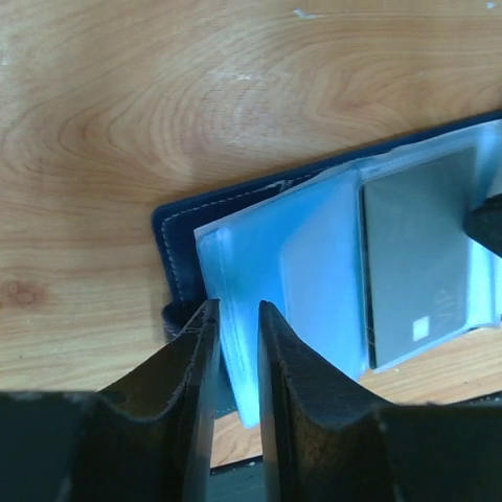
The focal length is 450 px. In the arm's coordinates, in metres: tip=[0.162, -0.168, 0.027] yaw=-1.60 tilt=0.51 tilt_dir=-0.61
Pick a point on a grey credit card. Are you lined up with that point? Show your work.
Grey credit card: pixel (417, 199)
Where the gripper would land: (227, 287)
Error right in the picture ≈ 0.076 m
Error up in the picture ≈ 0.025 m
Picture right, in the arm's axes = (cos(yaw), sin(yaw)) = (cos(-1.60), sin(-1.60)) = (-0.029, -1.000)
Picture up, in the arm's axes = (-sin(yaw), cos(yaw)) = (1.000, -0.029)
Move = error right · picture right + error up · picture up = 0.076 · (-0.029, -1.000) + 0.025 · (1.000, -0.029) = (0.023, -0.077) m
New position = tip + move = (0.162, -0.168) + (0.023, -0.077) = (0.185, -0.245) m
Length of the move = √(0.023² + (-0.077)²) = 0.080 m
Lined up (within 0.02 m)? 0.080 ≥ 0.02, so no
